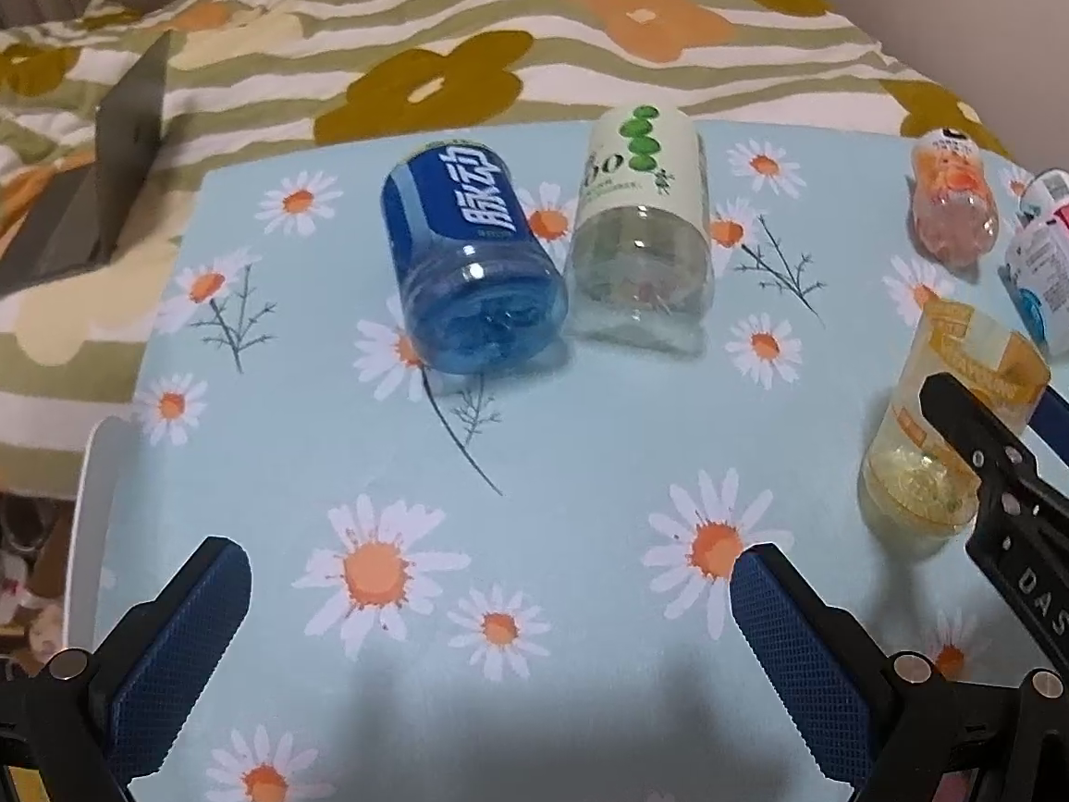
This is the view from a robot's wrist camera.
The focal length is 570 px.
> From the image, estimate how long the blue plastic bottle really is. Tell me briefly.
I'd say 4 inches.
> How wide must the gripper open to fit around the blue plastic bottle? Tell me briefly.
About 2 inches.
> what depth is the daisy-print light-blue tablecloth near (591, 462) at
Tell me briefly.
It's 9 inches away.
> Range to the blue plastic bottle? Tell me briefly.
About 8 inches from the camera.
